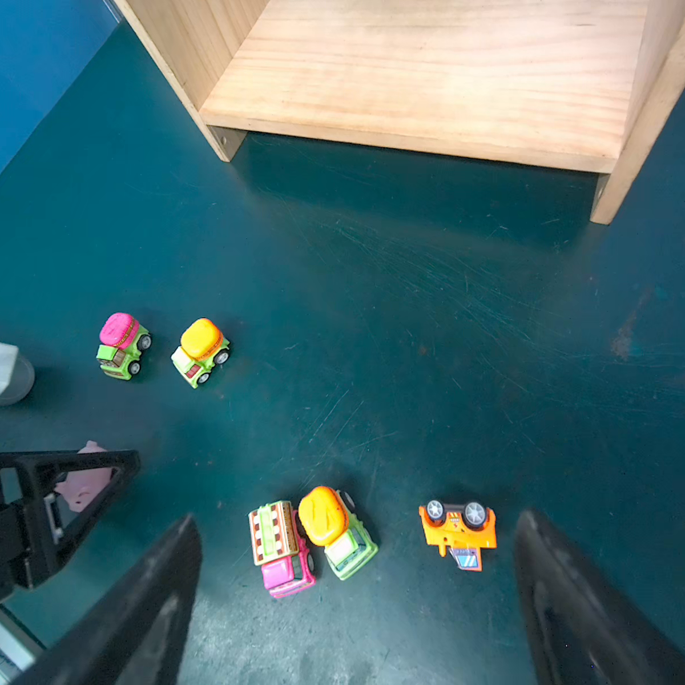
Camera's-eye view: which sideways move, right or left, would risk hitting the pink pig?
left
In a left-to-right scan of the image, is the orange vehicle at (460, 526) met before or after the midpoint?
after
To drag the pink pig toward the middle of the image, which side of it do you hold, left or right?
right
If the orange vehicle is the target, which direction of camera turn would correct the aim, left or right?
right
